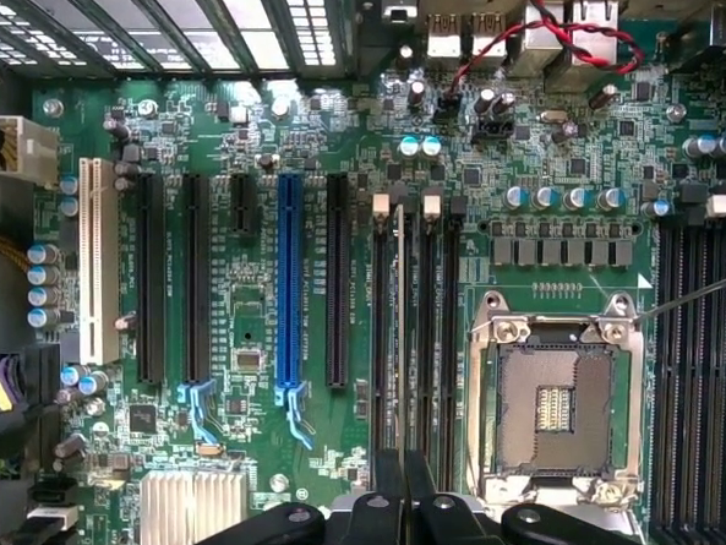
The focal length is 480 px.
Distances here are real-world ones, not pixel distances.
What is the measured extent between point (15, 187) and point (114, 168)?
0.046 meters

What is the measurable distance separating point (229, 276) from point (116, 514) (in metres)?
0.121

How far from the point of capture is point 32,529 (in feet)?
0.648

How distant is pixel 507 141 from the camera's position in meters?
0.210

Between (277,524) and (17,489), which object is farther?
(17,489)

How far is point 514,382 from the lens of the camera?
0.209 m

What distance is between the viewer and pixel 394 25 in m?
0.193

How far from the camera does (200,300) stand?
0.209 metres

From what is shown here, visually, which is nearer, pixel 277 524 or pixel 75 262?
pixel 277 524

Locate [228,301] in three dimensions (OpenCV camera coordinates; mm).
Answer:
(-60, 13, 213)

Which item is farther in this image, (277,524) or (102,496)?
(102,496)

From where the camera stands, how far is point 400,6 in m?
0.184

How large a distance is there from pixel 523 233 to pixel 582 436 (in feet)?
0.305

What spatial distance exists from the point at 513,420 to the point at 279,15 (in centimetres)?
18.3

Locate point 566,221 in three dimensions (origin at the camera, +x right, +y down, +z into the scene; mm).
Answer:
(89, -22, 210)

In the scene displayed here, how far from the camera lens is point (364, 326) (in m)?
0.212

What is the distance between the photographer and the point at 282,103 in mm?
211

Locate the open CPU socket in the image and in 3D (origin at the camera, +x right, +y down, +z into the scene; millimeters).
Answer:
(553, 408), at (84, 60, 210)

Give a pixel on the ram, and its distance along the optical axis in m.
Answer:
[402, 303], 0.206 m
